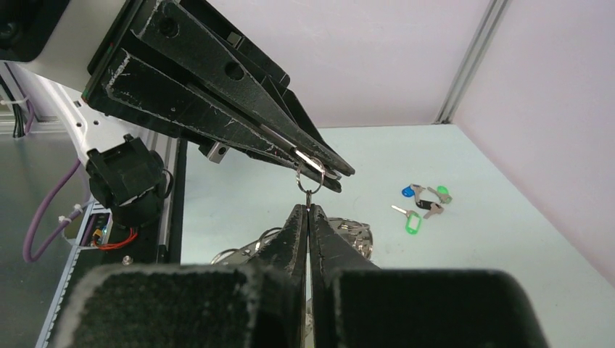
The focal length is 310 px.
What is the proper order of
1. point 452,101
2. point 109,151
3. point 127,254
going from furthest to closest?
point 452,101, point 127,254, point 109,151

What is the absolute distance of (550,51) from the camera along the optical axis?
1.998 ft

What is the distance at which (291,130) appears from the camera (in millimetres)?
160

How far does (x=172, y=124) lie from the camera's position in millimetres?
169

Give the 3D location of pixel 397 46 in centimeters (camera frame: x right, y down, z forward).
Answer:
(20.7, -30.6, 73.9)

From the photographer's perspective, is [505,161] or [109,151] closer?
[109,151]

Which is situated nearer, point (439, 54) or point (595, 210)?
point (595, 210)

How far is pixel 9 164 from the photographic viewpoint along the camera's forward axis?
565 millimetres

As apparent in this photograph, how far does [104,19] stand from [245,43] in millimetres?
68

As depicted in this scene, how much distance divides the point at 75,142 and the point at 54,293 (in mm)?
203

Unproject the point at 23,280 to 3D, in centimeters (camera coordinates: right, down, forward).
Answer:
(-38.5, 14.2, 41.6)

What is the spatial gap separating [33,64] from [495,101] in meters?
0.841

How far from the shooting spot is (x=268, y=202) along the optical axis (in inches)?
22.66

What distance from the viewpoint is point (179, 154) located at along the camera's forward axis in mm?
645

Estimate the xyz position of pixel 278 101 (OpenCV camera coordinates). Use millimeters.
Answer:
(-18, -43, 184)

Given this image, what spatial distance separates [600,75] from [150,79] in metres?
0.709

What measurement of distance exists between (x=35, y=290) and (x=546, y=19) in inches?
38.37

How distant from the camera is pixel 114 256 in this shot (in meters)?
0.450

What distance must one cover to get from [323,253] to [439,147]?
75.8 cm

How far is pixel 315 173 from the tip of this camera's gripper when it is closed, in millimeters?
24

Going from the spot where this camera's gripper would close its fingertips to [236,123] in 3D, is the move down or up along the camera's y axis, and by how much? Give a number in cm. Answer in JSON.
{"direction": "up", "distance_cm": 4.3}

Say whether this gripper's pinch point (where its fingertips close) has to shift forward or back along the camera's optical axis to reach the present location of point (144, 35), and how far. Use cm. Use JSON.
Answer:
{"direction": "back", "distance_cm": 2.1}

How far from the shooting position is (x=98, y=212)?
1.668ft

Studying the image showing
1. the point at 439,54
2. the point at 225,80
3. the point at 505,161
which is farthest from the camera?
the point at 439,54

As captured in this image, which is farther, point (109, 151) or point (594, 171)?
point (594, 171)

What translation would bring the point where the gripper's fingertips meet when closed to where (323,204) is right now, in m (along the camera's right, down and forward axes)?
(0.026, 0.038, 0.437)

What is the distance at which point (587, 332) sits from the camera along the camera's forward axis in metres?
0.463
